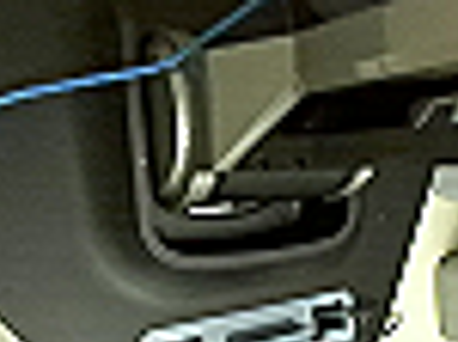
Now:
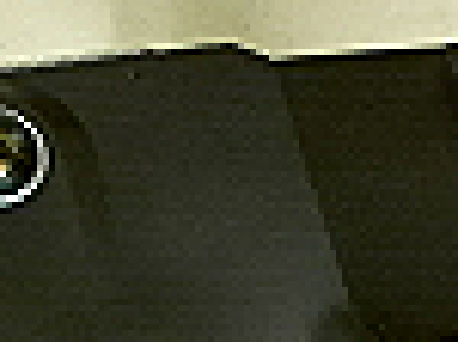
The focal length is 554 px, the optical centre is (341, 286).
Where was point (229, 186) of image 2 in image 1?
out of view
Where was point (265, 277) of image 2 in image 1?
out of view
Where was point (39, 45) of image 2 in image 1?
out of view
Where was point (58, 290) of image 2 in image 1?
out of view
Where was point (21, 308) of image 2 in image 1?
out of view
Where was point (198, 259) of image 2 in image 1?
out of view
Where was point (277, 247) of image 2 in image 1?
out of view
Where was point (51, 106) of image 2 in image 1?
out of view
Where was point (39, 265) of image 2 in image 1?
out of view
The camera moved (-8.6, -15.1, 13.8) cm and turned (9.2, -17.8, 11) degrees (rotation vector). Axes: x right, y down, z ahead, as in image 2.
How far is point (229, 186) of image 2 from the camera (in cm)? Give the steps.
In image 1: out of view, so can't triangulate
Estimated depth: about 33.5 cm
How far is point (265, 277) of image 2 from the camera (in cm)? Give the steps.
In image 1: out of view, so can't triangulate
Estimated depth: about 32.9 cm
